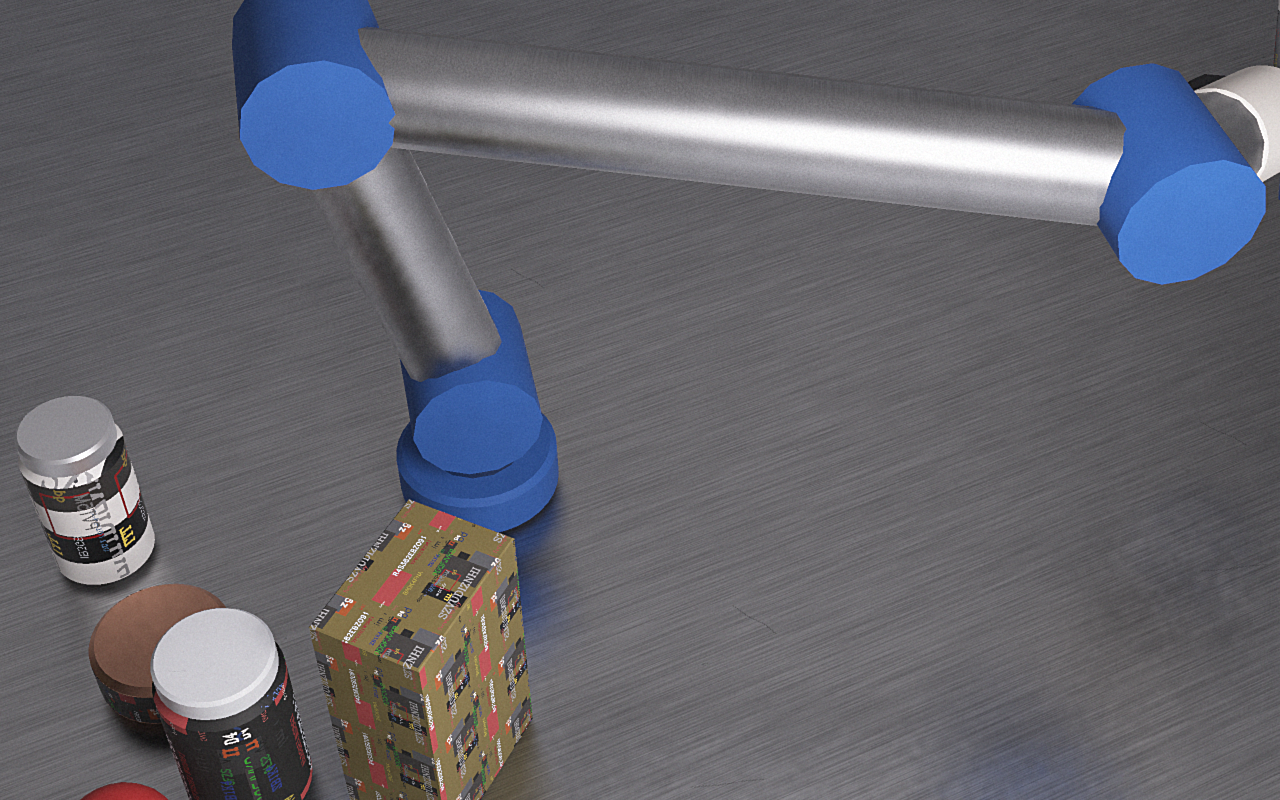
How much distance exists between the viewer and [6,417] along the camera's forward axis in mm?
1245

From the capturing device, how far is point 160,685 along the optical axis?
36.56 inches

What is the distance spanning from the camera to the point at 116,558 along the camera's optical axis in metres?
1.12

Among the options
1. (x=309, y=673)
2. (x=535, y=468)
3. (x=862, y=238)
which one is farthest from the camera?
(x=862, y=238)

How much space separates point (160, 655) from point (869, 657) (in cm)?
42.0

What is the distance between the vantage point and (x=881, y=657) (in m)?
1.08

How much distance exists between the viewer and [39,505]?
1085 mm

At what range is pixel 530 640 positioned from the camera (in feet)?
3.60

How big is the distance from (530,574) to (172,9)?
757 millimetres

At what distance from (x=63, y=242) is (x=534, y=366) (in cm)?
40.0

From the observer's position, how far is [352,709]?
0.94m

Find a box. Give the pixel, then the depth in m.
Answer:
[426, 660], 0.885 m

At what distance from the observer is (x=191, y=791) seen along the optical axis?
98.7 centimetres

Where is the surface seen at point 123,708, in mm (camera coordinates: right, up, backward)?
(-305, -182, -1050)

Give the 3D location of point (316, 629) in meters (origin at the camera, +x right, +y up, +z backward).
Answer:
(-0.164, -0.116, -0.900)

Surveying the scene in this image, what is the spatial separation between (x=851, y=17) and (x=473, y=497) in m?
0.67

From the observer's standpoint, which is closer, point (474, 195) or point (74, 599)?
point (74, 599)

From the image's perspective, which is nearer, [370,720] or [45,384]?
[370,720]
